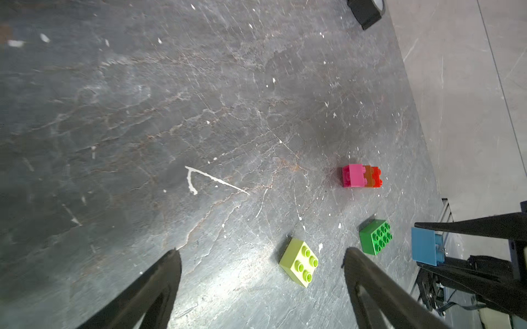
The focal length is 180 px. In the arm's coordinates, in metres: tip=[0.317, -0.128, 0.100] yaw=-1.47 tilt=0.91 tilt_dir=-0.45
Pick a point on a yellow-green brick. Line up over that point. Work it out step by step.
Yellow-green brick: pixel (299, 262)
Spot straight below the gripper: (208, 240)
Error right in the picture: about 0.092 m
Error up in the picture: about -0.025 m
Picture right, in the arm's axes = (cos(yaw), sin(yaw)) = (cos(-1.47), sin(-1.47)) = (0.101, -0.995)
Picture up, in the arm's axes = (-sin(yaw), cos(yaw)) = (0.995, 0.101)
Move = error right * picture right + error up * picture up = 0.092 * (0.101, -0.995) + (-0.025) * (0.995, 0.101) = (-0.016, -0.094) m
New position = tip + move = (0.317, -0.128) + (-0.016, -0.094) = (0.301, -0.222) m
Distance to move = sqrt((-0.016)^2 + (-0.094)^2) = 0.095 m
Lined up before the move (within 0.02 m)? 0.095 >= 0.02, so no
